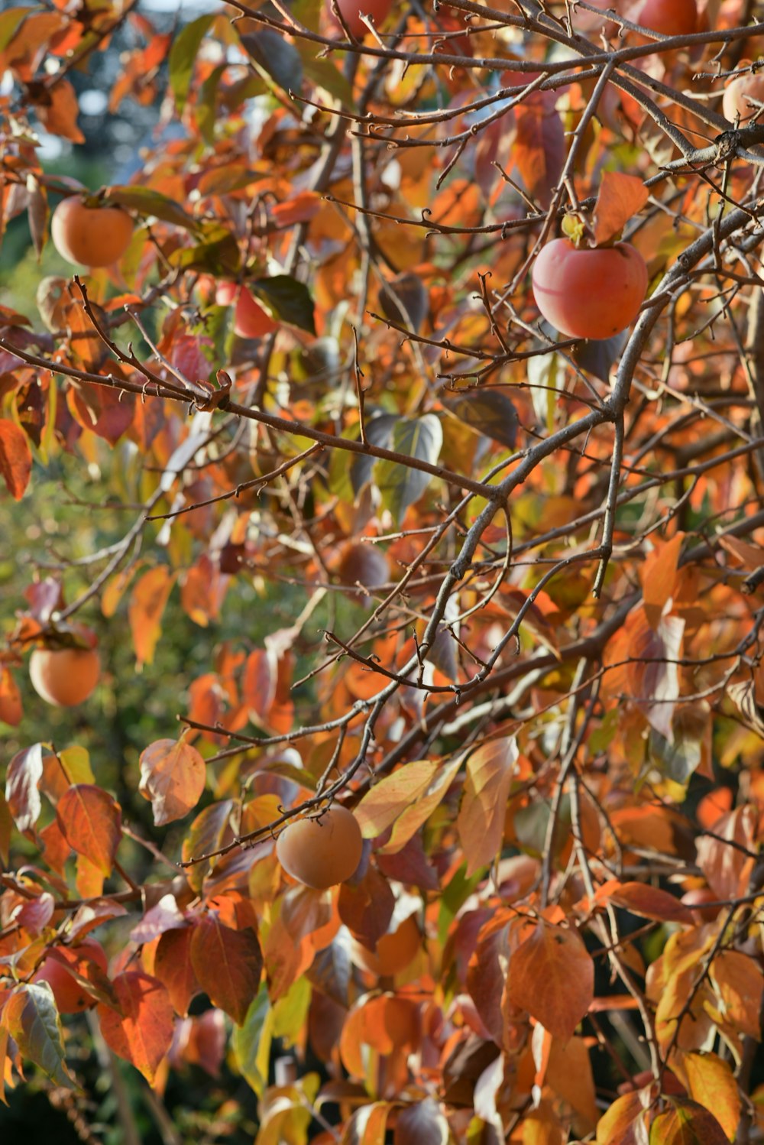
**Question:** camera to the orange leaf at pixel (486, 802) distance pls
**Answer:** 105.8 cm.

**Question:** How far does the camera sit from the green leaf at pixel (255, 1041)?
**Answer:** 126.4 cm.

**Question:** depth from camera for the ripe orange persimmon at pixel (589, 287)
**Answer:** 93.2 cm.

